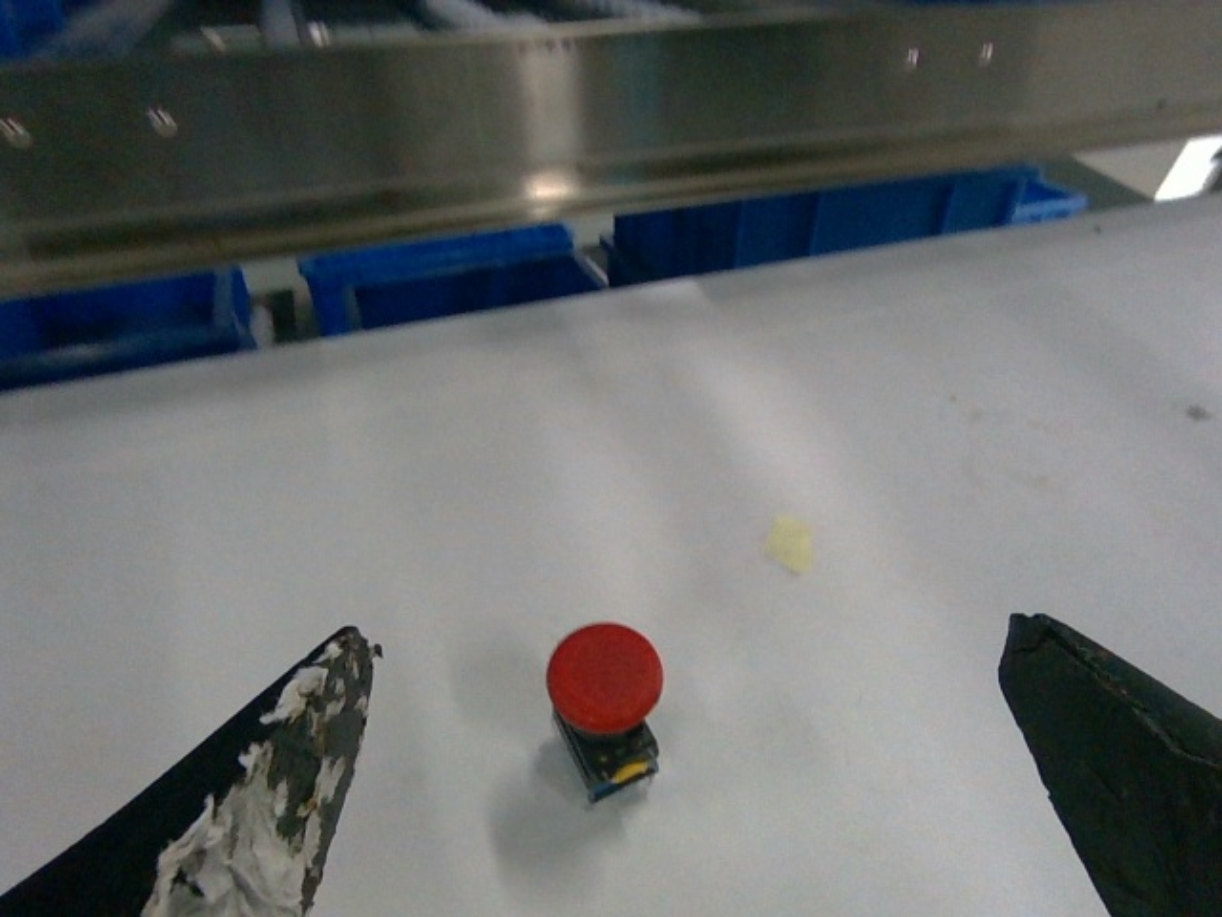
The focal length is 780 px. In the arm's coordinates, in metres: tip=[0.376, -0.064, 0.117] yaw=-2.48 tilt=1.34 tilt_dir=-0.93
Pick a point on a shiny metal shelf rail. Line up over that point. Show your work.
Shiny metal shelf rail: pixel (146, 163)
Where the gripper would land: below the picture
Offset right in the picture ≈ -0.221 m
Offset up in the picture ≈ 0.296 m
Picture right, in the arm's axes = (cos(yaw), sin(yaw)) = (cos(-2.48), sin(-2.48)) = (-0.789, -0.614)
Picture up, in the arm's axes = (-sin(yaw), cos(yaw)) = (0.614, -0.789)
Move = offset right * picture right + offset up * picture up = -0.221 * (-0.789, -0.614) + 0.296 * (0.614, -0.789) = (0.356, -0.098) m
Goal = tip + move = (0.376, -0.064) + (0.356, -0.098) = (0.732, -0.162) m
Length of the move = sqrt(0.356^2 + (-0.098)^2) = 0.369 m
Lined up before moving (within 0.02 m)? 0.369 >= 0.02, so no
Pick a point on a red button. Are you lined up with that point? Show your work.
Red button: pixel (604, 669)
Where the gripper would land: below the picture
Offset right in the picture ≈ -0.009 m
Offset up in the picture ≈ 0.080 m
Picture right, in the arm's axes = (cos(yaw), sin(yaw)) = (cos(-2.48), sin(-2.48)) = (-0.789, -0.614)
Picture up, in the arm's axes = (-sin(yaw), cos(yaw)) = (0.614, -0.789)
Move = offset right * picture right + offset up * picture up = -0.009 * (-0.789, -0.614) + 0.080 * (0.614, -0.789) = (0.056, -0.058) m
Goal = tip + move = (0.376, -0.064) + (0.056, -0.058) = (0.432, -0.122) m
Length of the move = sqrt(0.056^2 + (-0.058)^2) = 0.081 m
Lined up (within 0.02 m)? 0.081 >= 0.02, so no
